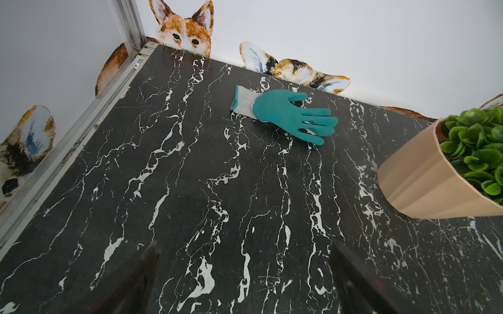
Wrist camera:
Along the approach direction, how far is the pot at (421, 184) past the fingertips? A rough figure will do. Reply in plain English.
About 148mm.
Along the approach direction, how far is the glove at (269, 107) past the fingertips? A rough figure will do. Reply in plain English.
About 297mm.
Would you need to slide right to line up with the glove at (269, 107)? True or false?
True
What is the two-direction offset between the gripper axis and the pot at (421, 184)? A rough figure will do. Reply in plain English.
Move 259mm right and 67mm down.
